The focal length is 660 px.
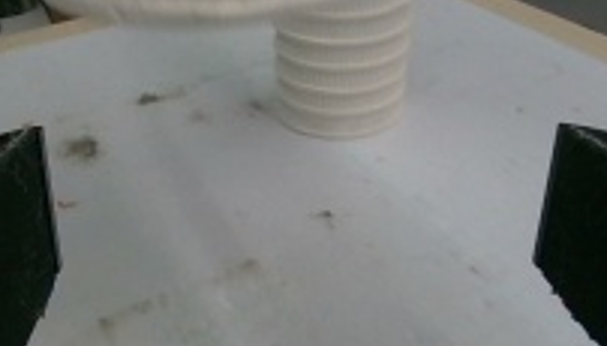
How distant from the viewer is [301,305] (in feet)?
0.909

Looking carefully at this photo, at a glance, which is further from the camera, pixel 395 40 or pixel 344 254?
pixel 395 40

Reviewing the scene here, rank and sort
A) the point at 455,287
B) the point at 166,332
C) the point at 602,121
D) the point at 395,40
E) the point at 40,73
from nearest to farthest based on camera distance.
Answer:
the point at 166,332 → the point at 455,287 → the point at 395,40 → the point at 602,121 → the point at 40,73

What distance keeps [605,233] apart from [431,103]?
1.079 feet

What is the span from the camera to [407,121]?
40.0cm

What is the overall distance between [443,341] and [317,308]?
52mm

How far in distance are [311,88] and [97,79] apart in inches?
6.84

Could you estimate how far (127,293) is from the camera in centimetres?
28.3

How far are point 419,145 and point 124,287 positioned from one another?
183 mm

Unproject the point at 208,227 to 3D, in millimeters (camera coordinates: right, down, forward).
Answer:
(-47, 27, 320)

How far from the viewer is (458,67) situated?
45.9cm

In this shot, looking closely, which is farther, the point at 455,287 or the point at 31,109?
the point at 31,109

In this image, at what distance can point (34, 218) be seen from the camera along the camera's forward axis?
0.314 ft

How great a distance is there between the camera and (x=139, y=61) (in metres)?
0.478

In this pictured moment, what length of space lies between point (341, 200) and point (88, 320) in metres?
0.138

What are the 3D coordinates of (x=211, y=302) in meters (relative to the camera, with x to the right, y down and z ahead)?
(-0.040, 0.056, 0.278)

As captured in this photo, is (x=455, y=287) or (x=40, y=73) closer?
(x=455, y=287)

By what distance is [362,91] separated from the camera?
36.9cm

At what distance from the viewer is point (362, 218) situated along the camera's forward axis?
0.325 metres

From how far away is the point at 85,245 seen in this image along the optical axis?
31.0cm

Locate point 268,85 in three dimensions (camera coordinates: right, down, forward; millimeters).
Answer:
(-24, -58, 443)

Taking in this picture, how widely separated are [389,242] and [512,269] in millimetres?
55

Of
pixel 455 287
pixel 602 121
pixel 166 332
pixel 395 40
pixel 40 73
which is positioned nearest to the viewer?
pixel 166 332
